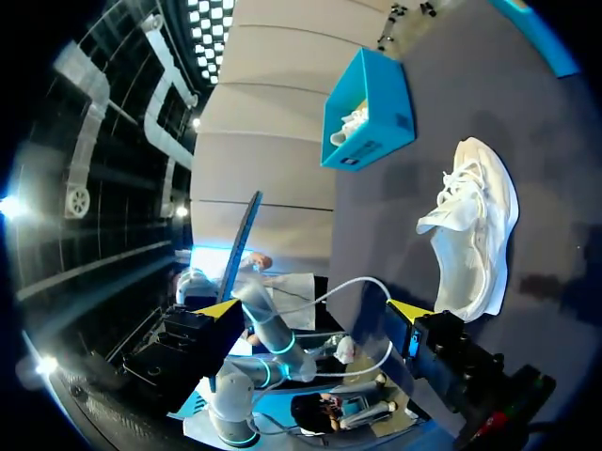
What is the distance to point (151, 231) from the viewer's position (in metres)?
3.787

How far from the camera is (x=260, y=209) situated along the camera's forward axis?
1.888 metres

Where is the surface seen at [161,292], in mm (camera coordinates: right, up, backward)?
(-4146, -1669, -3993)

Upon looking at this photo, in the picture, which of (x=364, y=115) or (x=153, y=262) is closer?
(x=364, y=115)

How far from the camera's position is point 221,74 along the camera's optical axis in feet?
5.024

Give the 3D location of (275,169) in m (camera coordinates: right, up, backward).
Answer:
(-0.375, 0.585, -1.798)

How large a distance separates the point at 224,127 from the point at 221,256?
126.7 centimetres

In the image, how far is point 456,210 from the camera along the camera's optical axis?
0.578ft

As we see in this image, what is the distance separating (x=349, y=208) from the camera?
31.58 inches

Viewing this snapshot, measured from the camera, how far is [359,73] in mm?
496

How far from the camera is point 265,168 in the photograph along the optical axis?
1.777m

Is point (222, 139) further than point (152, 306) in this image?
No

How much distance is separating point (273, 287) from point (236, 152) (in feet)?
4.237

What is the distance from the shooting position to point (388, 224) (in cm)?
53.4

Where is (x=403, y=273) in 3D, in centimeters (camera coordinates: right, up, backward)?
(22.3, -10.7, -45.1)

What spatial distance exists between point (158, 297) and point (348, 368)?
16.217ft

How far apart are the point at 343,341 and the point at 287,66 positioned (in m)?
3.264

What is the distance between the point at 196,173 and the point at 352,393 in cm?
254.4

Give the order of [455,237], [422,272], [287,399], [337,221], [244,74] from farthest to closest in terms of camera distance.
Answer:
[287,399] > [244,74] > [337,221] > [422,272] > [455,237]

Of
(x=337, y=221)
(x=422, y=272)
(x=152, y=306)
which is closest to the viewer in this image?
(x=422, y=272)

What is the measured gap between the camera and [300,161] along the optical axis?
1820mm

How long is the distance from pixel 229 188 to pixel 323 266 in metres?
1.309

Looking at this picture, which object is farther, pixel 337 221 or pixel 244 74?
pixel 244 74
